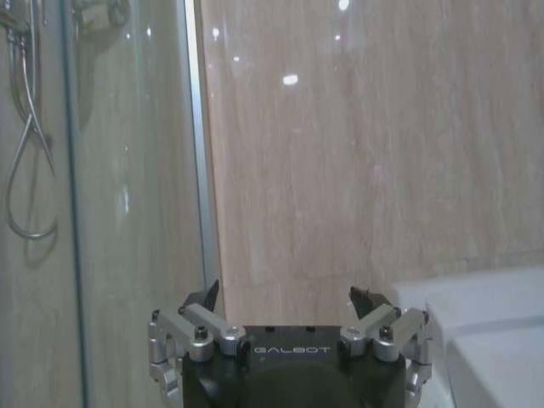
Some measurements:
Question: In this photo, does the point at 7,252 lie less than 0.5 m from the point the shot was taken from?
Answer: No.

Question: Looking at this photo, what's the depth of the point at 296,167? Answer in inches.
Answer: 25.9

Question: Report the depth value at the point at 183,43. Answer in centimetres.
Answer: 69.1

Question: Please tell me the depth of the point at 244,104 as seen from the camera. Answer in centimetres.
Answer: 68.9

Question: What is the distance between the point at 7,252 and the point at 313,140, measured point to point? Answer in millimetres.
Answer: 860

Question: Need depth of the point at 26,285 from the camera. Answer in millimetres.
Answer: 742

